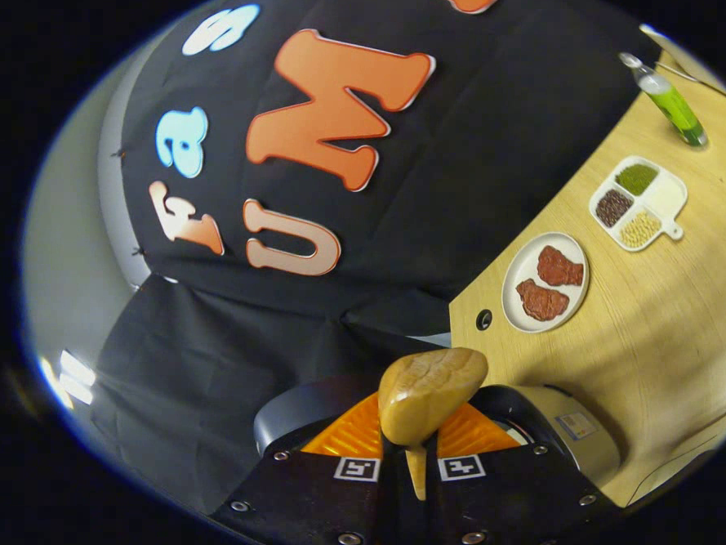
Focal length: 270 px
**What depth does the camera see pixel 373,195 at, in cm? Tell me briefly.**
Along the camera's viewing axis, pixel 373,195 is 57.8cm out.

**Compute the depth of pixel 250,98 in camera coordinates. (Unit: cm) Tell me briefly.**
The camera is separated from pixel 250,98 by 40.9cm.

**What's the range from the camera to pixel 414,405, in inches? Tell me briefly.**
The depth of pixel 414,405 is 3.2in.

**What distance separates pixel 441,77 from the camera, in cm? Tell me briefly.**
Along the camera's viewing axis, pixel 441,77 is 33.2cm out.

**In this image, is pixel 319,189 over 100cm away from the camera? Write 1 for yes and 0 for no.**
0

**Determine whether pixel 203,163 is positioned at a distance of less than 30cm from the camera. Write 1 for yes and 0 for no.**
0

